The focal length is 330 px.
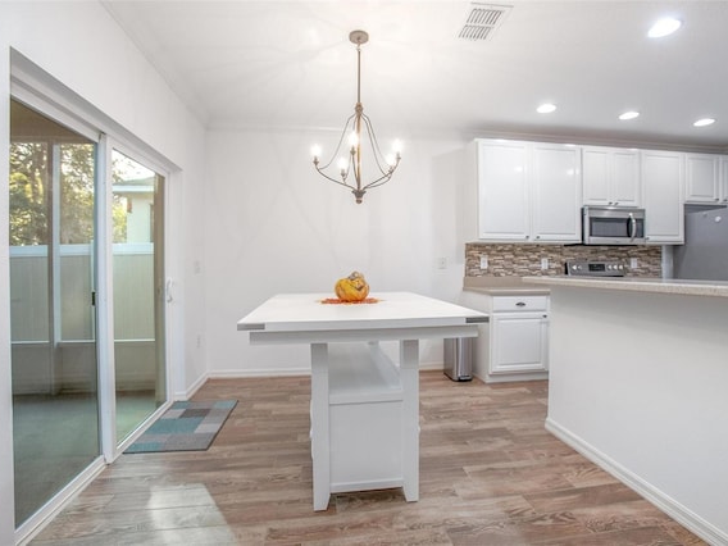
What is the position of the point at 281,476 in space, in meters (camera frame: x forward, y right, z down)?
(1.77, -0.44, 1.08)

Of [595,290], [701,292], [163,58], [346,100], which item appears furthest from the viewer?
[346,100]

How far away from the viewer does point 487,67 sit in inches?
94.7

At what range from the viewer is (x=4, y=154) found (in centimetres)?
123

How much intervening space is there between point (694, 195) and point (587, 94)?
2056 millimetres

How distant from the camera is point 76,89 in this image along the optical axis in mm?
1566

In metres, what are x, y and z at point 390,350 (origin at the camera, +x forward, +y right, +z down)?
(3.52, 0.28, 0.82)

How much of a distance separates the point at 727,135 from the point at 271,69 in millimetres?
4784

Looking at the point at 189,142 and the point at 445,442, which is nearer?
the point at 445,442

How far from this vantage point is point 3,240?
1.22 m

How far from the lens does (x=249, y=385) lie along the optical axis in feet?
10.4

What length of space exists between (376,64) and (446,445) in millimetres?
2606

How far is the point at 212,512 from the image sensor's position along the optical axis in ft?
4.98

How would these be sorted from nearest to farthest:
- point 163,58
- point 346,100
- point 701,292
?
point 701,292, point 163,58, point 346,100

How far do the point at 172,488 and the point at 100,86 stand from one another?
2084mm

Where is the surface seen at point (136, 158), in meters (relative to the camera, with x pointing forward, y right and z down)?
(2.29, -1.54, -0.78)

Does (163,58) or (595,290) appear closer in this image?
(595,290)

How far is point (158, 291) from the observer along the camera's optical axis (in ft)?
8.65

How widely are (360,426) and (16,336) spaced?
4.88ft

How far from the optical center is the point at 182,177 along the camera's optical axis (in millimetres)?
2841

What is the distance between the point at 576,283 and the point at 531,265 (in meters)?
2.05

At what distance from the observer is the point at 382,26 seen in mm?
1967

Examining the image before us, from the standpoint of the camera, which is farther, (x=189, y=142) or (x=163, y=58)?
(x=189, y=142)
